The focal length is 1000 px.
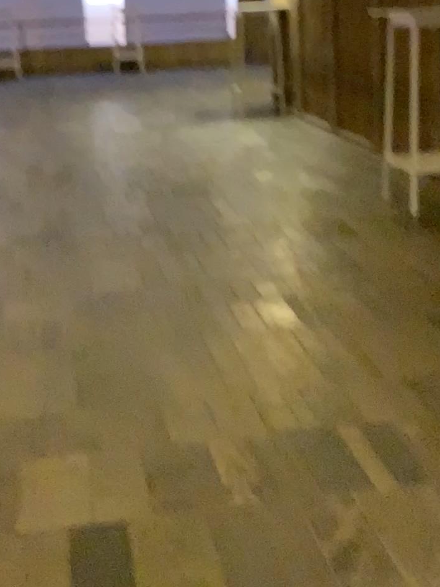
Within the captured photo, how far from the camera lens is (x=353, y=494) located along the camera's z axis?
111 inches

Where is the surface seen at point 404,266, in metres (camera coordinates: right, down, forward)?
(0.90, -0.13, 4.89)

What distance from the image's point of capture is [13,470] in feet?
9.92

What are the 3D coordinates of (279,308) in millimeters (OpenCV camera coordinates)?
(257, 61, 4365)

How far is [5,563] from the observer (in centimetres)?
255

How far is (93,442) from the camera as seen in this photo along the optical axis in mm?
3187

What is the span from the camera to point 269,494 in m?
2.84

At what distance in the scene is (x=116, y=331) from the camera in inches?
164

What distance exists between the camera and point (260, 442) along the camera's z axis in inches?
124

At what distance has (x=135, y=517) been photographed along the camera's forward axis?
2745 mm

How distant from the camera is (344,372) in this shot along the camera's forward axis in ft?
12.0
